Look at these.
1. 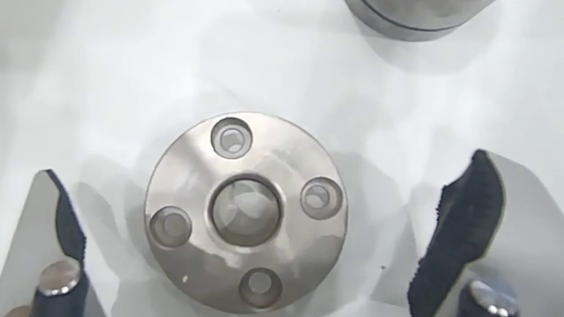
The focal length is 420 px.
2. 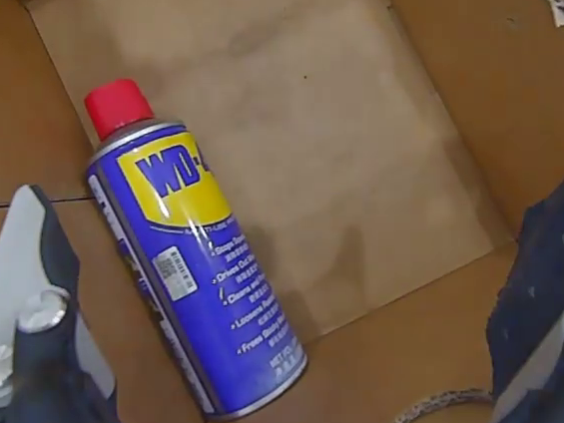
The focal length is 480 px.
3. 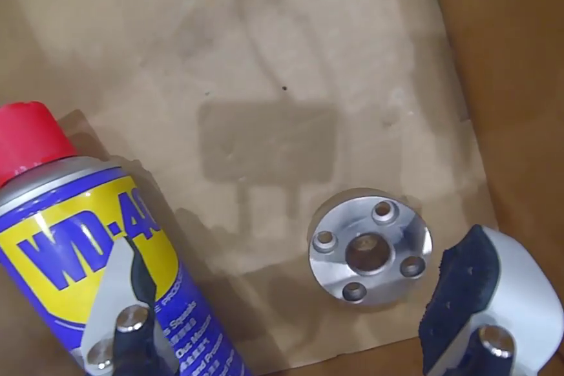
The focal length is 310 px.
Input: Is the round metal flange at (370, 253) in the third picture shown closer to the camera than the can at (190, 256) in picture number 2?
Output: yep
